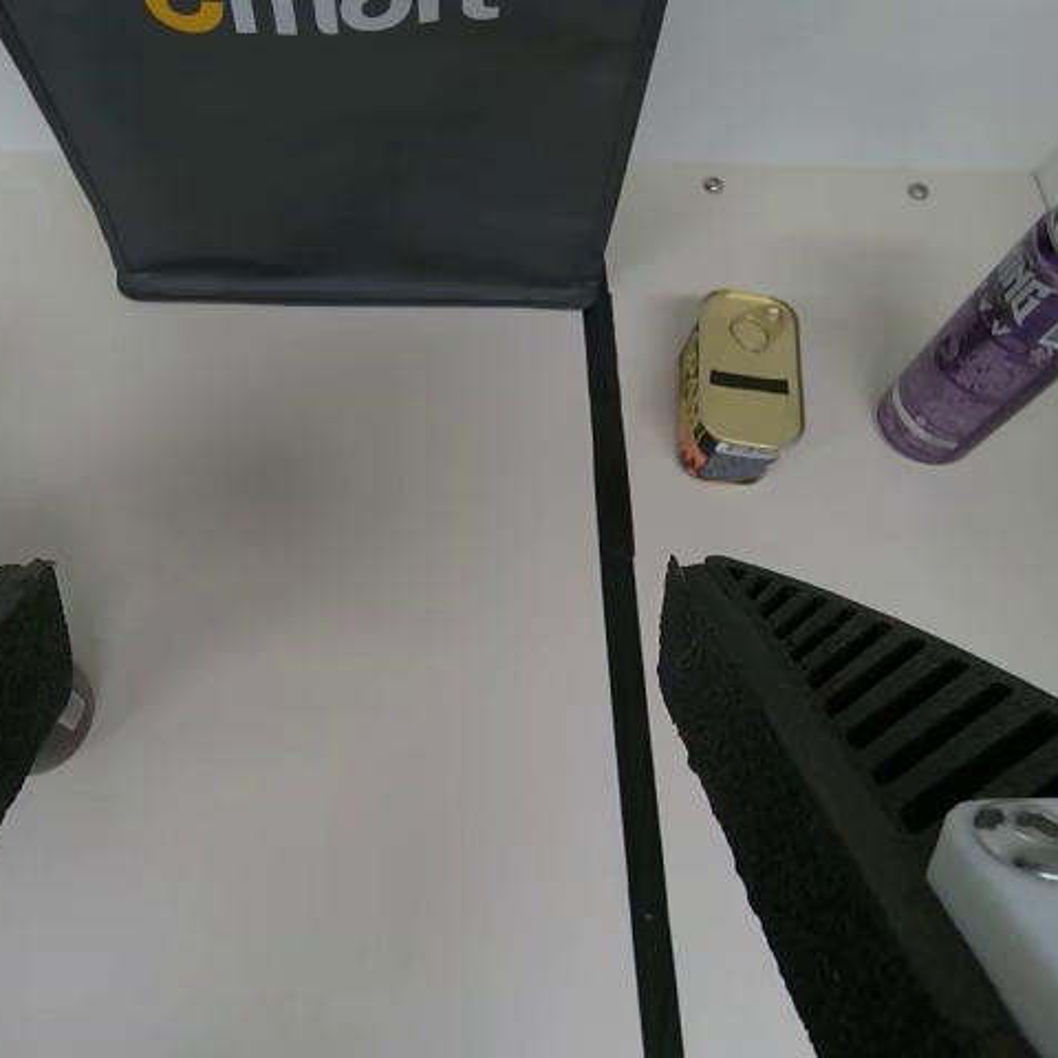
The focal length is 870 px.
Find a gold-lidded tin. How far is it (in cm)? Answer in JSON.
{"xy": [741, 369], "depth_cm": 46.5}
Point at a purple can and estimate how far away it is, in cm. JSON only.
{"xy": [1054, 298], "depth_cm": 37.4}
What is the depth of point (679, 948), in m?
0.389
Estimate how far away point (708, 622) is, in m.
0.099
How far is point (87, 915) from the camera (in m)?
0.391
